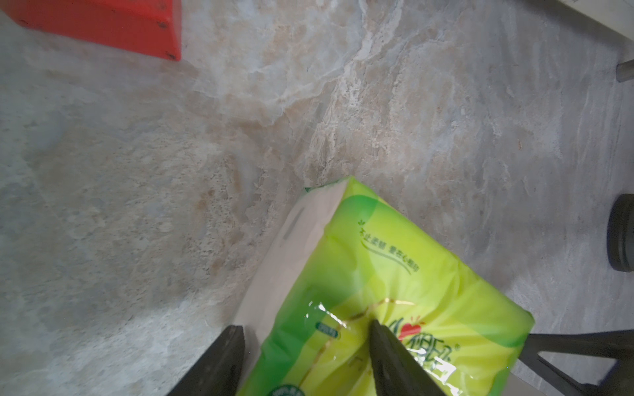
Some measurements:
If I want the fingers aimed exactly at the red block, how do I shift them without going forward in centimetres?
left: 6.4, up: 10.7

